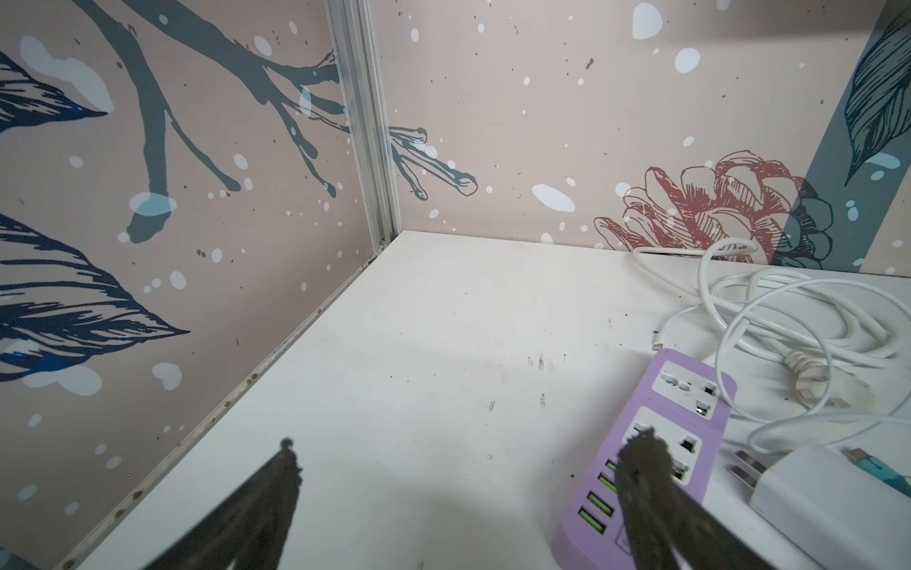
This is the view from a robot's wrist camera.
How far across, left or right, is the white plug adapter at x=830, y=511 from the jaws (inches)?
right by 7.6in
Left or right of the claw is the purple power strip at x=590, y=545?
right
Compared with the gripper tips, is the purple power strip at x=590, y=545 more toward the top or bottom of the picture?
bottom
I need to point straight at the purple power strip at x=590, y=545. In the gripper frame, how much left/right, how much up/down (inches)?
right by 2.6in, then down by 3.3in
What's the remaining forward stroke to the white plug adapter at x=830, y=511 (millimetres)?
31mm
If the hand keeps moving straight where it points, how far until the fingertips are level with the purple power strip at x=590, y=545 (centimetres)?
2.0cm
